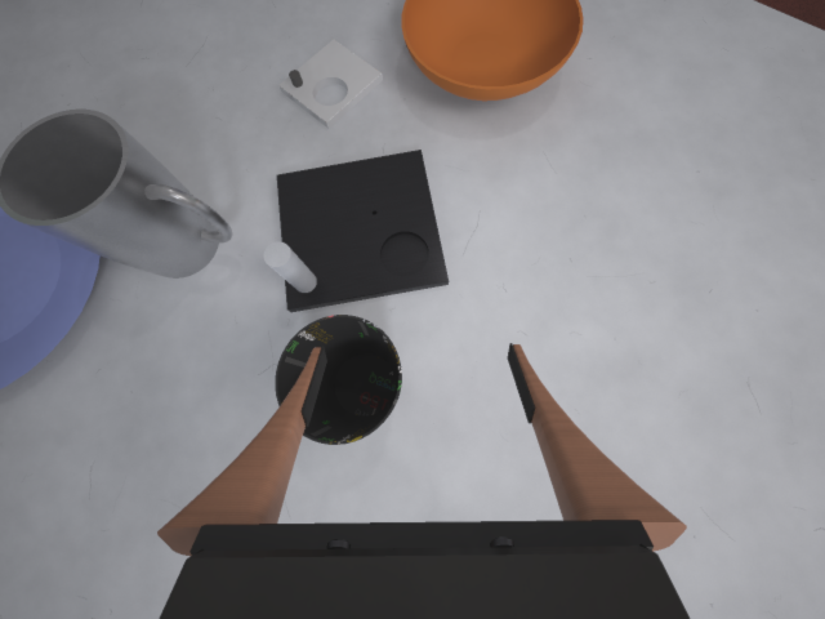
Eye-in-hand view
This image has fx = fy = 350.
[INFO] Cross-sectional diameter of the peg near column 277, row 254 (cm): 2.0
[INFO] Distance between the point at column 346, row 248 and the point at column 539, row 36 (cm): 30.5
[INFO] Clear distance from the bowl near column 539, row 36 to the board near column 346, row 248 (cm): 5.8
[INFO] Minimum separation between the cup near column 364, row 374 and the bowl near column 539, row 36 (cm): 23.9
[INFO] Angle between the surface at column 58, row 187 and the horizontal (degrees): 89
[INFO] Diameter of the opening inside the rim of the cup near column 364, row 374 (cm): 7.1
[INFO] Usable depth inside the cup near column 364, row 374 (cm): 9.0
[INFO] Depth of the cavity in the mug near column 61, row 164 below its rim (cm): 11.2
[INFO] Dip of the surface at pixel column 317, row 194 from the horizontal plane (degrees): 0
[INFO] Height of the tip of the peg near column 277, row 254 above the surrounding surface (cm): 6.1
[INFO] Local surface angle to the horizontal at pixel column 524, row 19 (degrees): 33
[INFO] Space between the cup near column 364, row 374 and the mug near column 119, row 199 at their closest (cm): 12.4
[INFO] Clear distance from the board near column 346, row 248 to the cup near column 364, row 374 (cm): 4.6
